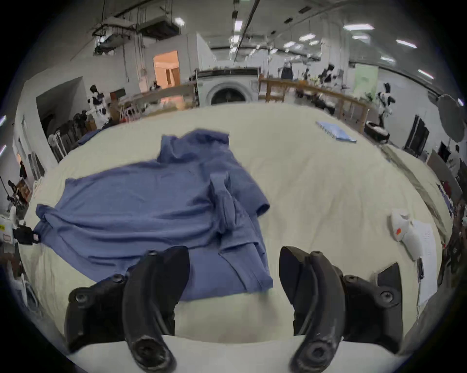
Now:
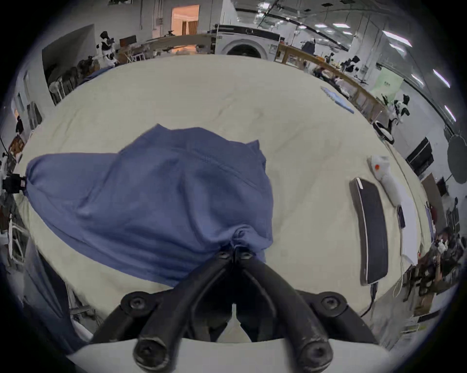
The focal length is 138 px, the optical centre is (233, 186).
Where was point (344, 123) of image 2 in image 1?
[355, 174]
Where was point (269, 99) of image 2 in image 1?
[268, 188]
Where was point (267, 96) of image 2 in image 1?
[265, 181]
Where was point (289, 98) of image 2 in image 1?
[291, 171]
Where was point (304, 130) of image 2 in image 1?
[317, 231]
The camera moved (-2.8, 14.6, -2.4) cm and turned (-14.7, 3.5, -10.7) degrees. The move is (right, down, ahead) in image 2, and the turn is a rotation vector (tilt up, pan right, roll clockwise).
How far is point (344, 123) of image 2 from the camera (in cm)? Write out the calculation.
In image 1: (355, 174)
Lens distortion: too large to triangulate
Estimated depth ≈ 29.3 cm
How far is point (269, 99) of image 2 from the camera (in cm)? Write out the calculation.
In image 1: (268, 188)
Lens distortion: too large to triangulate
Estimated depth ≈ 26.4 cm
